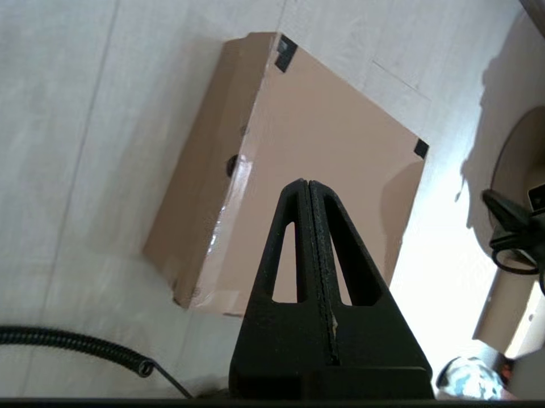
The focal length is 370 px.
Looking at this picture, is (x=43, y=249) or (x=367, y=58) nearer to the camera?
(x=43, y=249)

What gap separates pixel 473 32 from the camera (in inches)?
31.84

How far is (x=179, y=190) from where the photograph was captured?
1.599ft

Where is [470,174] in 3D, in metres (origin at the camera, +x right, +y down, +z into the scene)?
(0.514, -0.076, 0.948)

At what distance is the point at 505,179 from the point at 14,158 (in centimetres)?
117.3

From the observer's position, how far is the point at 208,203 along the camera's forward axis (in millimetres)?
419

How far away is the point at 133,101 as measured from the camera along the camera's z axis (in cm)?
45.2

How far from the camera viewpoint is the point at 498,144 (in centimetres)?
99.0

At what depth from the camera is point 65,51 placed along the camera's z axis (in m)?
0.40

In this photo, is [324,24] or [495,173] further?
[495,173]

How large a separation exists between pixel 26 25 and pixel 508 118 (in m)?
1.08

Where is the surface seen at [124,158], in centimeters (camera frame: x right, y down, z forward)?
(-18.6, -5.7, 46.3)

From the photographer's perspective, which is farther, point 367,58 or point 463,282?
point 463,282

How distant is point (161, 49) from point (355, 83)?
13.51 inches

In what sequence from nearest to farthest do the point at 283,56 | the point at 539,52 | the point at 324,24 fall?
1. the point at 283,56
2. the point at 324,24
3. the point at 539,52

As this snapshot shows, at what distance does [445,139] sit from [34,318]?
0.85 meters

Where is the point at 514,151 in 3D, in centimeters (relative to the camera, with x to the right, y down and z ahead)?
(70.1, -15.3, 105.7)

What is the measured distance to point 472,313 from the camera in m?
1.16

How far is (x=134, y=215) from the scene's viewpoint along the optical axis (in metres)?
0.49

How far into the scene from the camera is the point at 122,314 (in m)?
0.51

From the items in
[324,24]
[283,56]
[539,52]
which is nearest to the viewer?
[283,56]

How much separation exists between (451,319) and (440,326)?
53 mm

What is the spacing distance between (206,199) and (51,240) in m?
0.20
